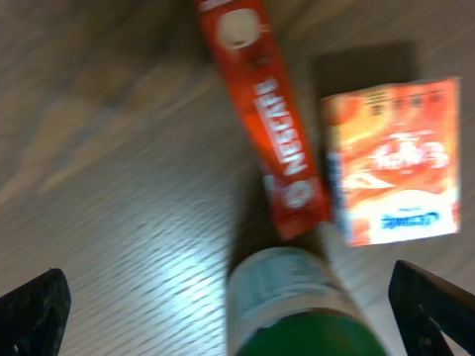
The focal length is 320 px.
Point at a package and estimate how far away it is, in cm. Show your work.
Location: (391, 122)
Opposite edges: (389, 85), (405, 240)
Size in the image = sqrt((405 - 389)**2 + (240 - 85)**2) = 156 px
Real size ~ 7.2 cm
Distance = focal length * real size / size in the image = 320 * 7.2 / 156 = 14.8 cm
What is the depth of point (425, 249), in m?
0.18
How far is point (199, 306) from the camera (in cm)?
18.9
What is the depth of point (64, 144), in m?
0.17
